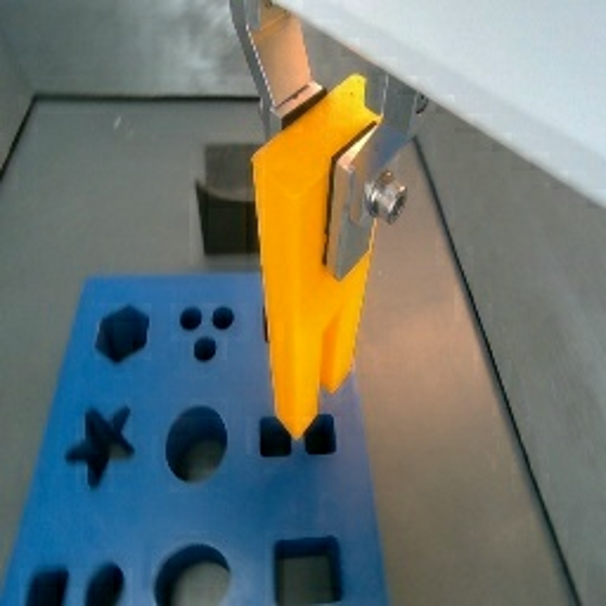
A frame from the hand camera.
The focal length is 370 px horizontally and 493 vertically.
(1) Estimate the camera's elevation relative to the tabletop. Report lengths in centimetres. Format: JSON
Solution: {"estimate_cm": 30.6}
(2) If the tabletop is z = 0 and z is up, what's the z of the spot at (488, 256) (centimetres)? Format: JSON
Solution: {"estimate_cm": 2.4}
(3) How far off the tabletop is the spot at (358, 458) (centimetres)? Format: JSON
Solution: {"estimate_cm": 4.8}
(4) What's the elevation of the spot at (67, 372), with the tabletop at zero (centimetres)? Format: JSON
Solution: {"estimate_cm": 4.9}
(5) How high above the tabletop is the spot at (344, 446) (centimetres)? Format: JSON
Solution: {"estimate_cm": 4.8}
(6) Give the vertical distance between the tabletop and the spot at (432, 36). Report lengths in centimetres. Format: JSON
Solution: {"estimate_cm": 27.6}
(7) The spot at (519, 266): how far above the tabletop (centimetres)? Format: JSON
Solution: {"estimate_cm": 4.0}
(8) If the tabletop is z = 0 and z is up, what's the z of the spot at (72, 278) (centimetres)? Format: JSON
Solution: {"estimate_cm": 0.0}
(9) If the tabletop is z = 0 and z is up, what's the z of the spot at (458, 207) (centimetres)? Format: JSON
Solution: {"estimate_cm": 1.5}
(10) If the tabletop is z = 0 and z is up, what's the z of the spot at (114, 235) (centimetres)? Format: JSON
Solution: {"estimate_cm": 0.0}
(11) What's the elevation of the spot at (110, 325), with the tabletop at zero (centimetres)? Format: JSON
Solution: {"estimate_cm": 4.0}
